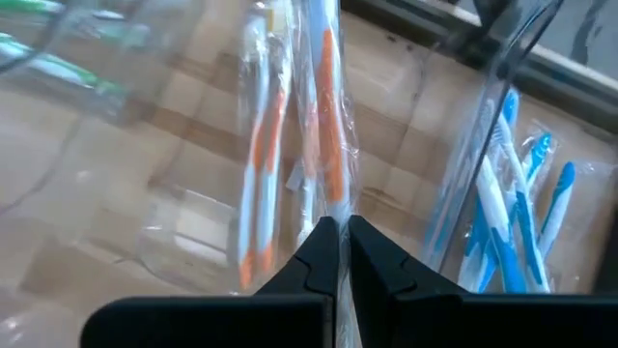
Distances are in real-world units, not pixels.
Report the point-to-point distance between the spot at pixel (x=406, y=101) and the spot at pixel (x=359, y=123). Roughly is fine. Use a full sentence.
The actual distance between the spot at pixel (x=406, y=101) and the spot at pixel (x=359, y=123) is close to 0.04 m.
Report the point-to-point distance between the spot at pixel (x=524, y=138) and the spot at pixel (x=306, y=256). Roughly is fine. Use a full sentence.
The actual distance between the spot at pixel (x=524, y=138) and the spot at pixel (x=306, y=256) is close to 0.23 m.
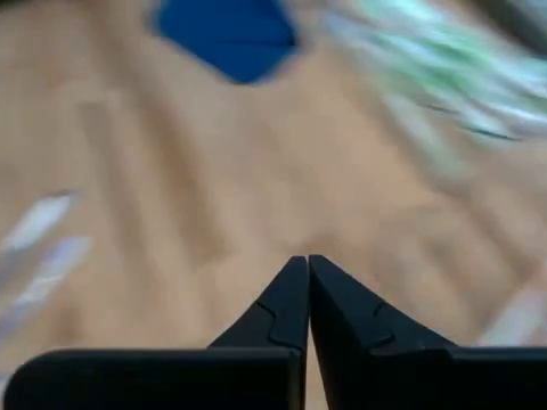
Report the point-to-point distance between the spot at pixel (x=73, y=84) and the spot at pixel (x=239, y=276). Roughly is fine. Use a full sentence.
The actual distance between the spot at pixel (x=73, y=84) and the spot at pixel (x=239, y=276) is close to 0.29 m.
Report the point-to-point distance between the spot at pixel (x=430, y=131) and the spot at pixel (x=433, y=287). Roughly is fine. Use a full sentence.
The actual distance between the spot at pixel (x=430, y=131) and the spot at pixel (x=433, y=287) is close to 0.13 m.
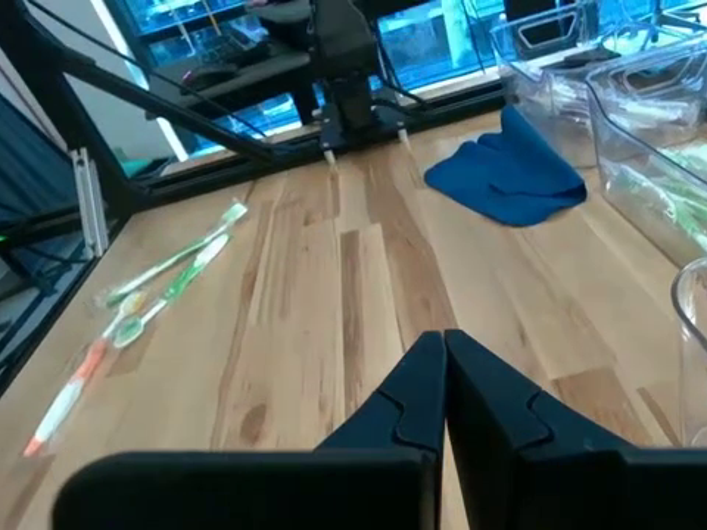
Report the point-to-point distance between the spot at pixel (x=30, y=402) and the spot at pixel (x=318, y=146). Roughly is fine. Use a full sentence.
The actual distance between the spot at pixel (x=30, y=402) and the spot at pixel (x=318, y=146) is close to 0.44 m.
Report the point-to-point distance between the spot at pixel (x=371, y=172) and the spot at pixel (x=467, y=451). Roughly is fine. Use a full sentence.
The actual distance between the spot at pixel (x=371, y=172) and the spot at pixel (x=467, y=451) is close to 0.55 m.
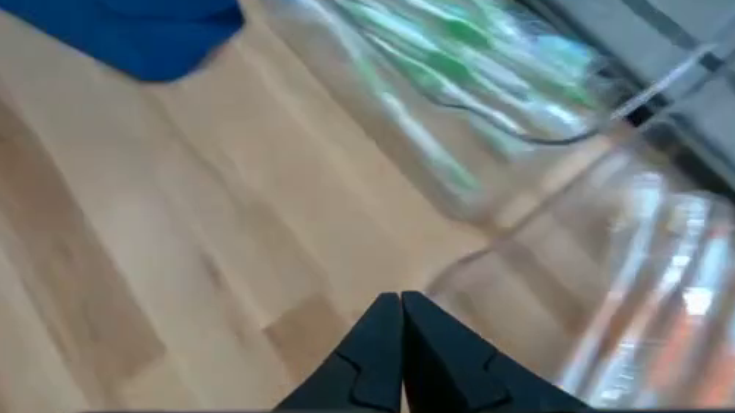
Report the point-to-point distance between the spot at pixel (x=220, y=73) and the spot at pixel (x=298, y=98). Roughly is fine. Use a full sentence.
The actual distance between the spot at pixel (x=220, y=73) and the spot at pixel (x=298, y=98) is close to 0.05 m.
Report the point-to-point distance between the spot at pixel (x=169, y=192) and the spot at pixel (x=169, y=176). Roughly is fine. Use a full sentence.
The actual distance between the spot at pixel (x=169, y=192) and the spot at pixel (x=169, y=176) is close to 0.01 m.
